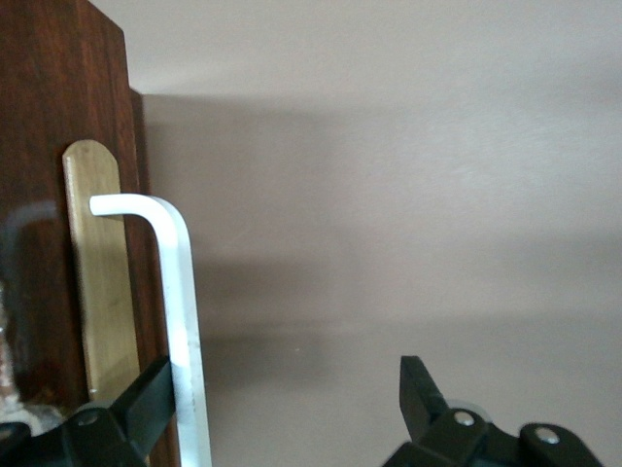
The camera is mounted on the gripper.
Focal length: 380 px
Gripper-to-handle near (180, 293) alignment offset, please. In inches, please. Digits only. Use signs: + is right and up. [-1.5, 1.7]
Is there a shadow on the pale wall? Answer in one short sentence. Yes, there is a shadow on the wall.
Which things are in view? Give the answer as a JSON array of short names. ["white curved handle", "tan backing plate", "dark brown wooden panel", "pale wall", "black gripper fingers"]
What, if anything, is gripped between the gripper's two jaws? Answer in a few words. Nothing, the jaws are open
